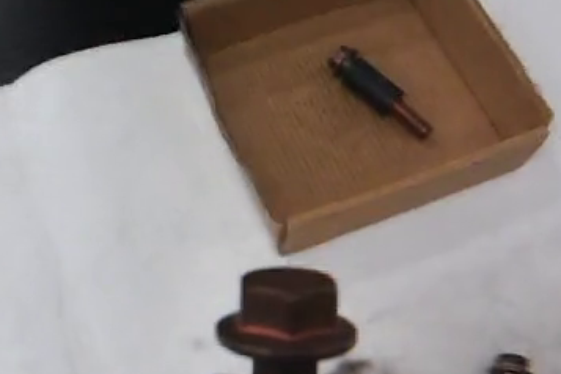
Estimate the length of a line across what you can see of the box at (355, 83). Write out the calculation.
Real span: about 15.6 cm
Edge pixels: (224, 133), (497, 30)
Span in pixels = sqrt((497 - 224)^2 + (133 - 30)^2) = 292 px
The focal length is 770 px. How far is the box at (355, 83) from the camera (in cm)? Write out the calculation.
Distance = focal length * real span / span in pixels = 770 * 15.6 / 292 = 41.1 cm
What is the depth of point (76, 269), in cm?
39.3
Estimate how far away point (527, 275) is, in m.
0.40
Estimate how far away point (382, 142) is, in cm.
42.4
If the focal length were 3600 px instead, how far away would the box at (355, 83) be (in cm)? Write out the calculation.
Distance = focal length * real span / span in pixels = 3600 * 15.6 / 292 = 192.3 cm
